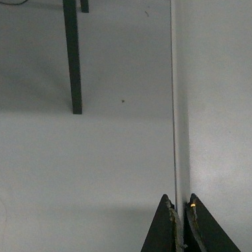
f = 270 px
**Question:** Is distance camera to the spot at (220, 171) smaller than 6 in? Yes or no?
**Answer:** yes

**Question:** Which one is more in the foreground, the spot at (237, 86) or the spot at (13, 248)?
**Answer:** the spot at (237, 86)

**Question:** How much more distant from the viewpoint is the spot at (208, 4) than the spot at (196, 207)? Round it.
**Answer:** roughly 2 in

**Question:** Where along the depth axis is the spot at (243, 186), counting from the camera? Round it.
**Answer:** roughly 4 in

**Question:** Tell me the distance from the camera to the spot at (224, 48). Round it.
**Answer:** roughly 5 in

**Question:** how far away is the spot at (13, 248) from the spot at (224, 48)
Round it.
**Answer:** roughly 36 in

